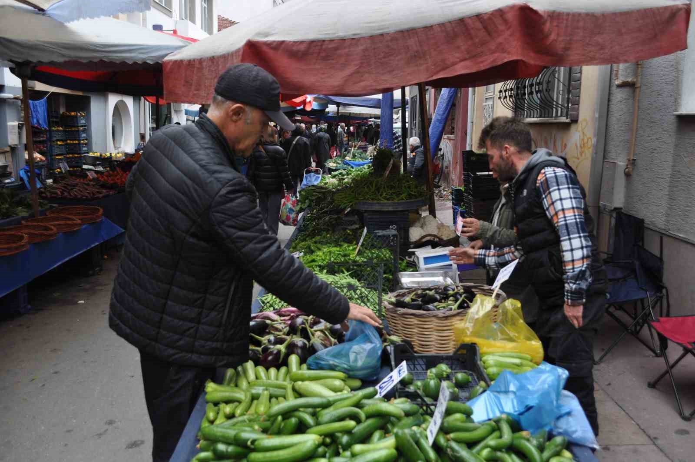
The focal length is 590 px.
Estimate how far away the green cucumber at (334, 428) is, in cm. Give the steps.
Edges: (306, 433), (356, 424)
Physical span: about 17.2 cm
Apparent span = sqrt((356 - 306)^2 + (433 - 424)^2) = 51 px
Distance from the camera = focal length * physical span / apparent span = 590 * 17.2 / 51 = 199.0 cm
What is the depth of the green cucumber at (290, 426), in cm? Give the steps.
Edges: (281, 425), (299, 425)
Physical span: about 6.2 cm
Apparent span = 299 - 281 = 18 px
Distance from the camera = focal length * physical span / apparent span = 590 * 6.2 / 18 = 203.2 cm
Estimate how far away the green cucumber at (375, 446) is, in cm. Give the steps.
Edges: (349, 450), (395, 442)
Physical span: about 15.0 cm
Apparent span = sqrt((395 - 349)^2 + (450 - 442)^2) = 47 px
Distance from the camera = focal length * physical span / apparent span = 590 * 15.0 / 47 = 188.3 cm
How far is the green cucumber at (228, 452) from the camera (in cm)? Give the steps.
Edges: (211, 449), (247, 455)
Physical span: about 12.0 cm
Apparent span = sqrt((247 - 211)^2 + (455 - 449)^2) = 36 px
Distance from the camera = focal length * physical span / apparent span = 590 * 12.0 / 36 = 196.7 cm
